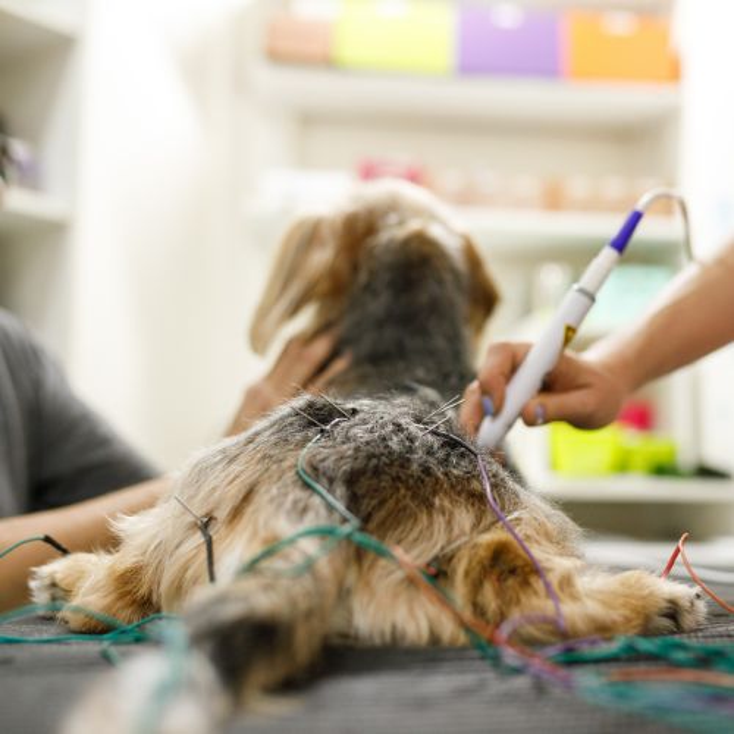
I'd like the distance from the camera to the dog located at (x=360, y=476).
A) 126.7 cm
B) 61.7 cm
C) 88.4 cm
C)
